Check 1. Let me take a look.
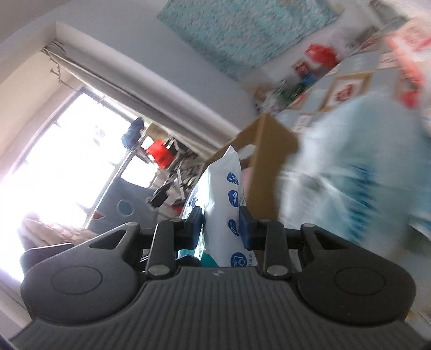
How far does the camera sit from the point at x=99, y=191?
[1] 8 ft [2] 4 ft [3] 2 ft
1

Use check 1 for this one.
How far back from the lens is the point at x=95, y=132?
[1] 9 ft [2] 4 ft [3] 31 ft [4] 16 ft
1

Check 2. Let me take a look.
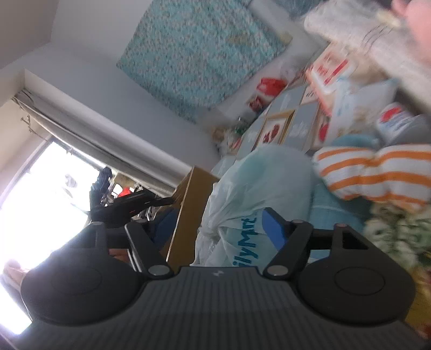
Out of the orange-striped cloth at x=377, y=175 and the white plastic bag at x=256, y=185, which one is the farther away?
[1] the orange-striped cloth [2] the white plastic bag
2

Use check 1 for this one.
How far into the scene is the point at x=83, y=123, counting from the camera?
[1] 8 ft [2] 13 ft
1

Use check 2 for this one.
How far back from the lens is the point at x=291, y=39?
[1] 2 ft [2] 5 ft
2

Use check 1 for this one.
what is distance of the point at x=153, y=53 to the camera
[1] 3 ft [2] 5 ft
2

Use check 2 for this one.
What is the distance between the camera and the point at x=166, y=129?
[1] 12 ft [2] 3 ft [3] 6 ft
3

